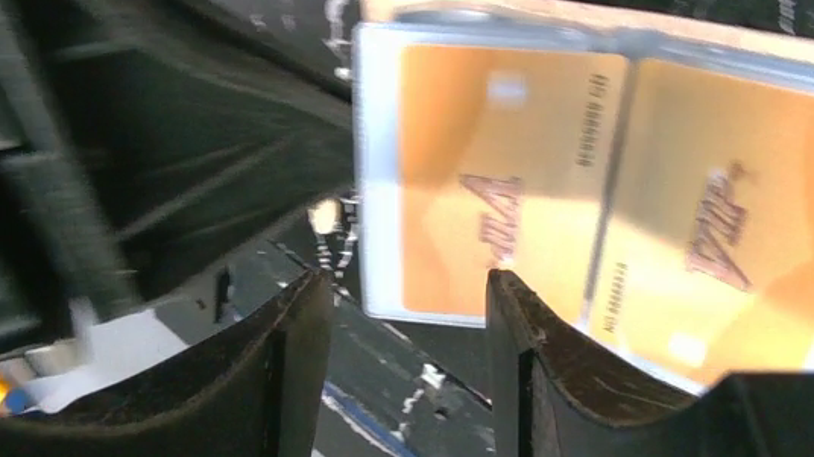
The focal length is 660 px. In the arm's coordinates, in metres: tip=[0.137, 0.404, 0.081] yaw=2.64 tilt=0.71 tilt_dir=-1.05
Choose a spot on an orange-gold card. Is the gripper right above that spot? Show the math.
Orange-gold card: at (757, 160)
Where the gripper would land: (498, 207)
Error right in the image ≈ 0.059 m
Error up in the image ≈ 0.026 m
Image right, in the arm's axes = (cos(yaw), sin(yaw)) = (cos(2.64), sin(2.64)) = (-0.877, 0.481)
Image up, in the arm's axes = (-sin(yaw), cos(yaw)) = (-0.481, -0.877)
Move = error right × image right + error up × image up = 0.059 × (-0.877, 0.481) + 0.026 × (-0.481, -0.877) = (-0.064, 0.006) m
Goal = tip + move = (0.137, 0.404) + (-0.064, 0.006) = (0.073, 0.410) m
Distance to move = √((-0.064)² + 0.006²) = 0.064 m
Lined up (within 0.02 m)? 0.064 ≥ 0.02, so no
